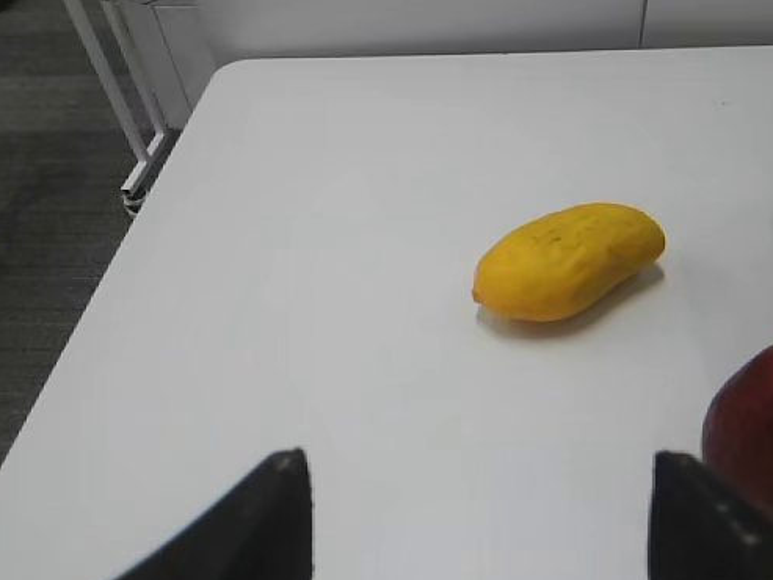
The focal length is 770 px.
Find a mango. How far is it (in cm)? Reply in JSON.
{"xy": [569, 262], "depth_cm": 43.8}
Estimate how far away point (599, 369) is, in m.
0.45
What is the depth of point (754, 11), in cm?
67.0
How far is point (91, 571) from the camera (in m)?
0.38
